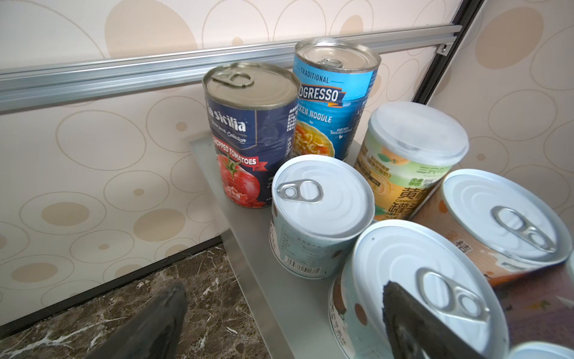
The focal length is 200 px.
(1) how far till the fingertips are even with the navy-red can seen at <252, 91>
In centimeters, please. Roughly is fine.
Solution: 10 cm.
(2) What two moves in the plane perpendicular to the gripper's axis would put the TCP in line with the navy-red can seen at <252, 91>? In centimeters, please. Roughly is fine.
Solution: 2 cm left, 8 cm up.
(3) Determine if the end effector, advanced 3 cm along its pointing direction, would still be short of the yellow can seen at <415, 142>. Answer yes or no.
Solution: Yes.
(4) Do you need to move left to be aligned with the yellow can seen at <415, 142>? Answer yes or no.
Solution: No.
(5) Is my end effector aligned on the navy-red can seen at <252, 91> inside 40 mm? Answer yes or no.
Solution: No.
